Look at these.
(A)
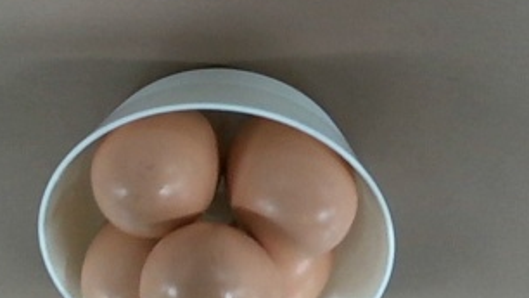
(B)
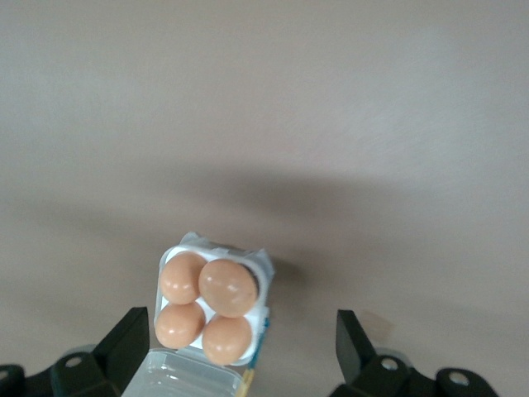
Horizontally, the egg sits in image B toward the left.
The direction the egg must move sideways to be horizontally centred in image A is right.
